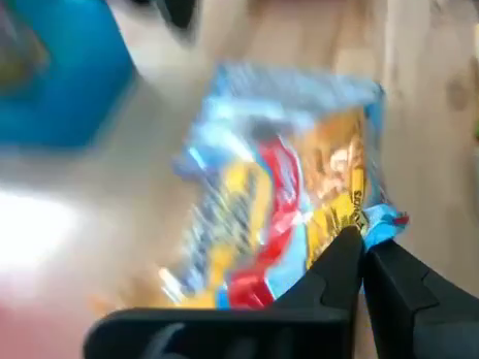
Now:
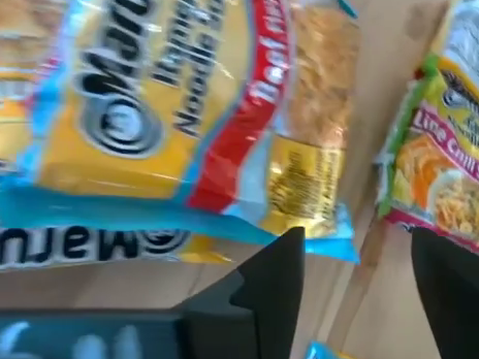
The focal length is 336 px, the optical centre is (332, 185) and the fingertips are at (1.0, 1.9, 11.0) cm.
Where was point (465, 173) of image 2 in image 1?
out of view
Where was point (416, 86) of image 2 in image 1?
out of view
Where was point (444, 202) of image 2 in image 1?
out of view
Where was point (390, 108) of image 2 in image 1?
[472, 181]
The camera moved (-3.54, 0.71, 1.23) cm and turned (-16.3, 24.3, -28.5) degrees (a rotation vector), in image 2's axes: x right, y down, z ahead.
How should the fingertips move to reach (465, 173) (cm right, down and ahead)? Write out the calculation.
Match in image 1: out of view, so can't triangulate
Depth by eye ≈ 21.6 cm
Right of the camera = (x − centre x) × depth ÷ focal length = (465 − 332) × 21.6 ÷ 336 = 8.6 cm
Down from the camera = (y − centre y) × depth ÷ focal length = (173 − 185) × 21.6 ÷ 336 = -0.8 cm
Offset = (right, down, depth) − fingertips = (8.6, -0.8, 21.6) − (1.0, 1.9, 11.0) = (7.6, -2.7, 10.6) cm
Between the fingers? no
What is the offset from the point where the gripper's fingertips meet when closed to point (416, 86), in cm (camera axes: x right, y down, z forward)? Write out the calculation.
Match in image 1: out of view, so can't triangulate
Depth by eye ≈ 21.7 cm
Right of the camera = (x − centre x) × depth ÷ focal length = (416 − 332) × 21.7 ÷ 336 = 5.4 cm
Down from the camera = (y − centre y) × depth ÷ focal length = (86 − 185) × 21.7 ÷ 336 = -6.4 cm
Offset = (right, down, depth) − fingertips = (5.4, -6.4, 21.7) − (1.0, 1.9, 11.0) = (4.4, -8.3, 10.7) cm
Between the fingers? no
